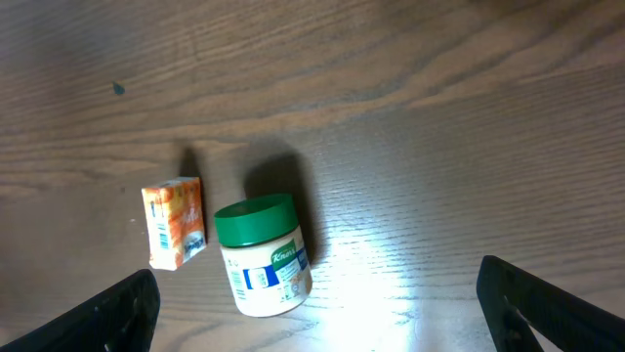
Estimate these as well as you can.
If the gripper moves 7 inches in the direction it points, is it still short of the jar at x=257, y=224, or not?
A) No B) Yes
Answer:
A
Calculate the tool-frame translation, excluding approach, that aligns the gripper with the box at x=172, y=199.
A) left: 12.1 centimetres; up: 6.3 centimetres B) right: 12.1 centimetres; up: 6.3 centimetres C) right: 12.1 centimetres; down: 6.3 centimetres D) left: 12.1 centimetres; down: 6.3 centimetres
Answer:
D
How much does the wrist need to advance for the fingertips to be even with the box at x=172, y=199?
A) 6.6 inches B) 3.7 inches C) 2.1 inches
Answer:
A
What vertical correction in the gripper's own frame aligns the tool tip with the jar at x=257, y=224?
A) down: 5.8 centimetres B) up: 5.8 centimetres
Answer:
A
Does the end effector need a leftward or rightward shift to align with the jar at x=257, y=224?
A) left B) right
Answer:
A
